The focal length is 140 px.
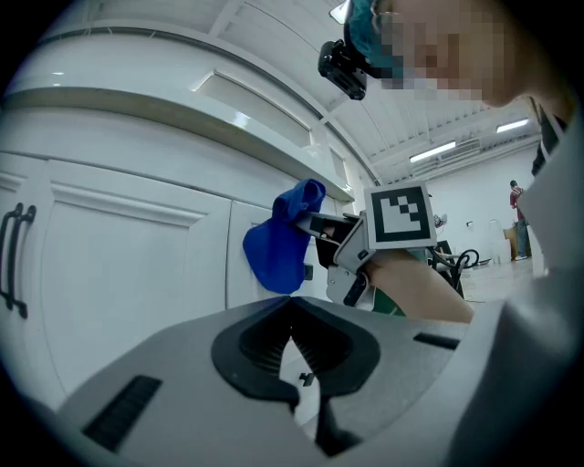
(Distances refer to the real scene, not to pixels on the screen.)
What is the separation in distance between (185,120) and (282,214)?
0.674 feet

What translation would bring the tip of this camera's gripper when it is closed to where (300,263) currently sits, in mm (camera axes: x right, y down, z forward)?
(7, -5, 105)

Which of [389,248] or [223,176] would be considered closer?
[389,248]

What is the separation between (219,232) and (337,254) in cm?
15.0

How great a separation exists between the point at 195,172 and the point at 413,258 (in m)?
0.28

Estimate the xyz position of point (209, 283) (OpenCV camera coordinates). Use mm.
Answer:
(-102, 63, 152)

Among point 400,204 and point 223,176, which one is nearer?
point 400,204

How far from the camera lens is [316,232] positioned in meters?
0.18

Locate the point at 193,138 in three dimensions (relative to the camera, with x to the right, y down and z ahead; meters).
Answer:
(-0.149, -0.145, 0.161)

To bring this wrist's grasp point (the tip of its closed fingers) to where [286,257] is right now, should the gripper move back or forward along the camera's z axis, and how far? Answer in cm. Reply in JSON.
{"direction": "forward", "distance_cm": 9.3}

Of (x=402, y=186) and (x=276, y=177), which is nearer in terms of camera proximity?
(x=402, y=186)

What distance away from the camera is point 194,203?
156mm

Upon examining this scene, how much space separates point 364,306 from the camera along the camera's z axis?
0.16 meters

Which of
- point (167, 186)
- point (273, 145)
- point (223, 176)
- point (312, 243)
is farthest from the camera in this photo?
point (312, 243)

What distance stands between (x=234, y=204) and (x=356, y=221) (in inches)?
6.48

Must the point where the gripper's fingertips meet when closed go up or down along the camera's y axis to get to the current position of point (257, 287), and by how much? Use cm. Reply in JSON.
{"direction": "down", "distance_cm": 2.9}

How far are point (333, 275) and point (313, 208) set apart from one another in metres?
0.10

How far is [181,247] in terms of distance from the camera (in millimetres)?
141

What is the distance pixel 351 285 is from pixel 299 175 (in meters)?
0.24

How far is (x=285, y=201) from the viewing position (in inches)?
7.30

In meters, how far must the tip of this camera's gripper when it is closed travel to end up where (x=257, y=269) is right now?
0.10

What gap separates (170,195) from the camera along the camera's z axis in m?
0.14

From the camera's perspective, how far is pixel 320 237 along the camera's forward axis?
179 millimetres

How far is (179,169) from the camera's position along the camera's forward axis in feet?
0.48

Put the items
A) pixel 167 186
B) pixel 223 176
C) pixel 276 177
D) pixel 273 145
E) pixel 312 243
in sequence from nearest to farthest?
pixel 167 186 < pixel 223 176 < pixel 273 145 < pixel 276 177 < pixel 312 243

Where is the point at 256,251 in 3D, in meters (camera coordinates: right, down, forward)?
(-0.048, 0.026, 0.189)

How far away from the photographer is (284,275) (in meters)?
0.20
